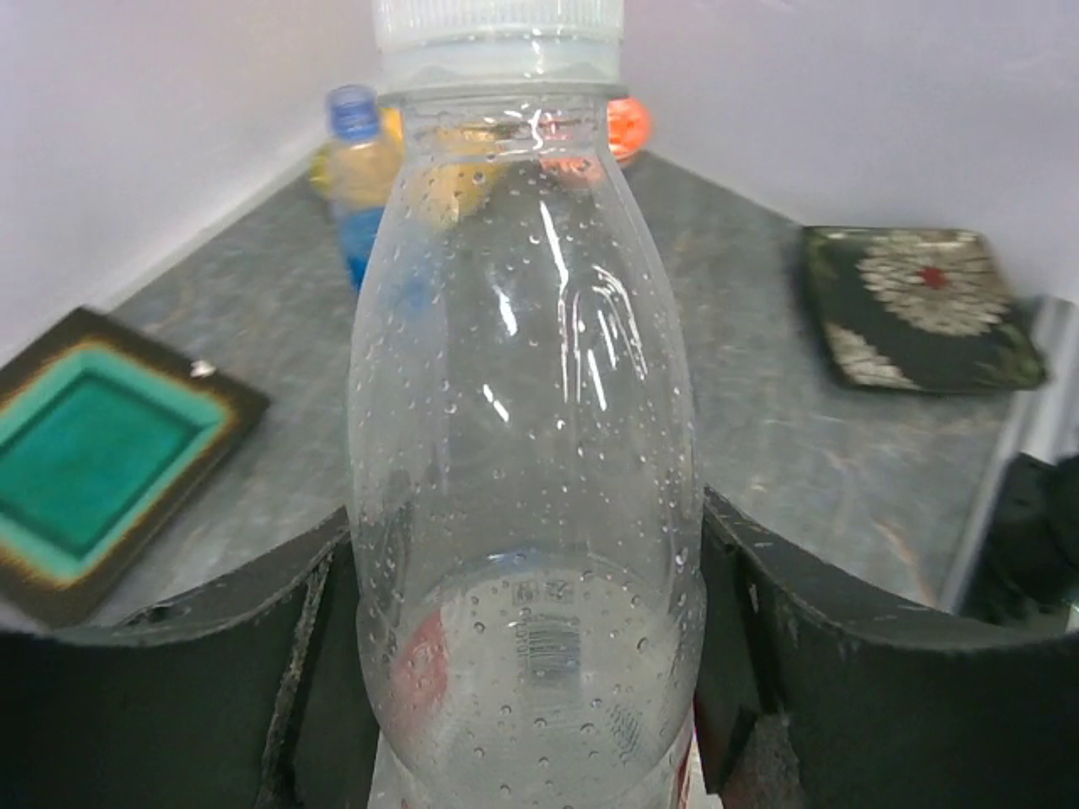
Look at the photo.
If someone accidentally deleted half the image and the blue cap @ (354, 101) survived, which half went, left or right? Right.
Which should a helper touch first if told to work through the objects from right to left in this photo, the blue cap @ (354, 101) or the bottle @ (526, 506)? The bottle.
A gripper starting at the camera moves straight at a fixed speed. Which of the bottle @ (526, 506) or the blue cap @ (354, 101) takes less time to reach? The bottle.
